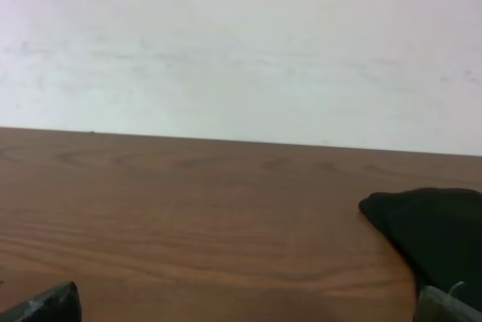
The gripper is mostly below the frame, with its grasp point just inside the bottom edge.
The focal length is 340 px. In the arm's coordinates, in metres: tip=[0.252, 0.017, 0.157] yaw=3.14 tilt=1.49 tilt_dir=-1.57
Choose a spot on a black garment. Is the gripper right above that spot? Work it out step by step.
Black garment: pixel (463, 244)
Spot straight below the gripper: below the picture
Error right in the picture ~ 0.225 m
Error up in the picture ~ 0.217 m
Picture right, in the arm's axes = (cos(yaw), sin(yaw)) = (cos(3.14), sin(3.14)) = (-1.000, 0.002)
Picture up, in the arm's axes = (-sin(yaw), cos(yaw)) = (-0.002, -1.000)
Move = error right * picture right + error up * picture up = 0.225 * (-1.000, 0.002) + 0.217 * (-0.002, -1.000) = (-0.225, -0.217) m
New position = tip + move = (0.252, 0.017) + (-0.225, -0.217) = (0.027, -0.200) m
Distance to move = sqrt((-0.225)**2 + (-0.217)**2) = 0.313 m
Lined up (within 0.02 m)? 0.313 >= 0.02, so no
